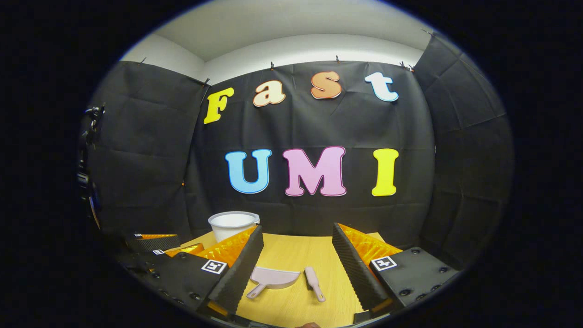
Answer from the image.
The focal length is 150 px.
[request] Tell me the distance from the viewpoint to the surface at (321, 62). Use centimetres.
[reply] 53.2
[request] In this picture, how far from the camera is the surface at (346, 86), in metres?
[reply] 0.515
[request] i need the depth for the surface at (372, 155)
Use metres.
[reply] 0.517
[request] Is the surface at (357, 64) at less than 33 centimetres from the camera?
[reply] no
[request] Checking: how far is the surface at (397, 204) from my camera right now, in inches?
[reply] 19.7
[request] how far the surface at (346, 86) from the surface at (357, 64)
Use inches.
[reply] 6.8
